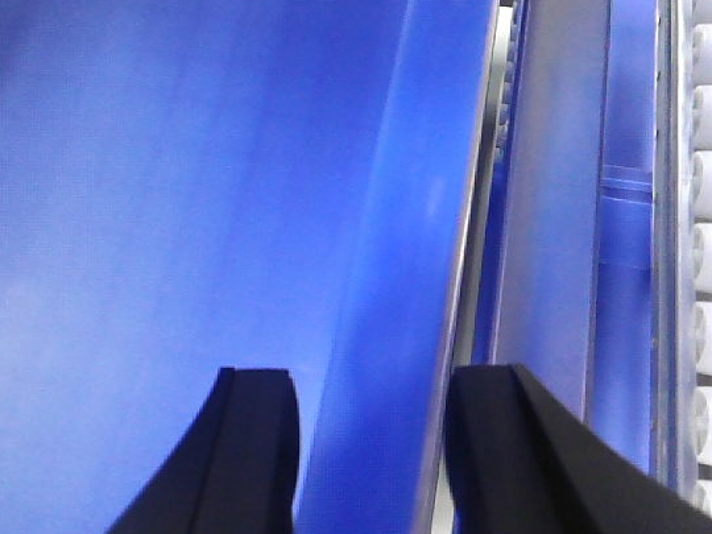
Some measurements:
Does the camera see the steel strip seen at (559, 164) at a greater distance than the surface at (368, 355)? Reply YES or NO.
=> YES
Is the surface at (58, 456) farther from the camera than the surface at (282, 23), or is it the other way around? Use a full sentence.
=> Checking the surface at (58, 456) against the surface at (282, 23), the farther from the camera turns out to be the surface at (282, 23).
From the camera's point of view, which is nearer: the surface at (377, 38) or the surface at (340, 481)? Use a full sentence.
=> Of the two, the surface at (377, 38) and the surface at (340, 481), the one nearest the camera is the surface at (340, 481).
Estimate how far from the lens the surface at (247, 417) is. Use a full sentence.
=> Measured from the camera, the surface at (247, 417) is 9.9 cm away.
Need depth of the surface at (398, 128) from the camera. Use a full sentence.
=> The surface at (398, 128) lies at roughly 22.2 cm from the camera.
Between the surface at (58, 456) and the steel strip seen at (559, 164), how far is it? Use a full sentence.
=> The straight-line distance between the steel strip seen at (559, 164) and the surface at (58, 456) is 21.6 cm.
